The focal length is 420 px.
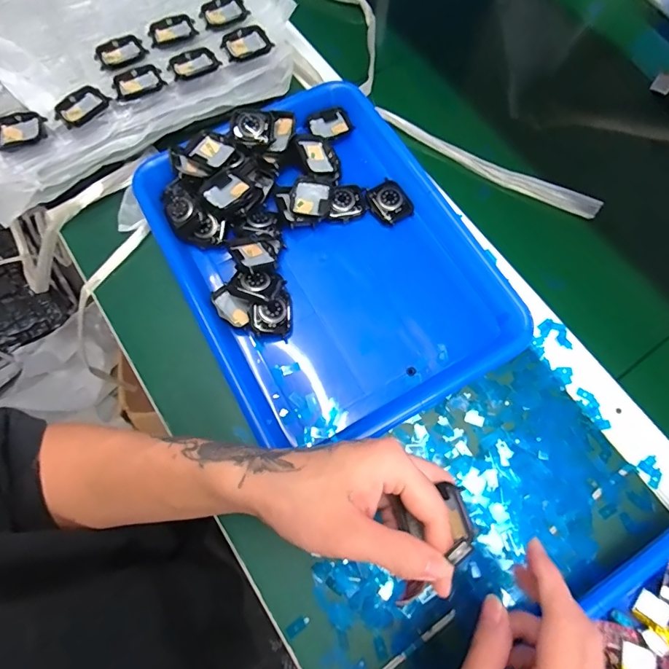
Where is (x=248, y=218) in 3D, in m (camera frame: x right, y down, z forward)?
(-0.080, -0.107, 0.387)

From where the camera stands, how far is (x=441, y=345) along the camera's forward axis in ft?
1.215

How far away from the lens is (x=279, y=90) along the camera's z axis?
1.450ft

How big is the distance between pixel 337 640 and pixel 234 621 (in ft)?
0.471

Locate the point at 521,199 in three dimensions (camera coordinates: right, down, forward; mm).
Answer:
(188, -136, 421)

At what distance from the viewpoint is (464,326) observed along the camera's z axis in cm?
37.2

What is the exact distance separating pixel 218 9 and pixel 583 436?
21.05 inches

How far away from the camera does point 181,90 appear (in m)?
0.409

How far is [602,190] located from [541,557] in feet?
3.288

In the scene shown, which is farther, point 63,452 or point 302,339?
point 302,339

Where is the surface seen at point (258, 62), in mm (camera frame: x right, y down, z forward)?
(-76, -271, 418)

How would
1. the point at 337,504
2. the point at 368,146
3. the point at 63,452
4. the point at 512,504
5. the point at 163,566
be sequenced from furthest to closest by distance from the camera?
the point at 368,146 > the point at 163,566 > the point at 512,504 > the point at 63,452 > the point at 337,504

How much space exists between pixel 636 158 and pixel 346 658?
1.089 meters

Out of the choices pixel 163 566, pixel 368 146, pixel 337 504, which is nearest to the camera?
pixel 337 504

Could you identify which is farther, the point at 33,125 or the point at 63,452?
the point at 33,125

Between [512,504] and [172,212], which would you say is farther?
[172,212]

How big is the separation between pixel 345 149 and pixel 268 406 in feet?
0.881

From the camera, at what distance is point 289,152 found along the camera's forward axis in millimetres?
409

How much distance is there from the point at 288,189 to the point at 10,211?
0.255 m

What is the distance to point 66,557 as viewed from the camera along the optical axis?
27.8 centimetres

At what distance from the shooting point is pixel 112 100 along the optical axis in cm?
39.1

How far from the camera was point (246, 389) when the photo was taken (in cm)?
36.4

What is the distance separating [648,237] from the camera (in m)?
0.909
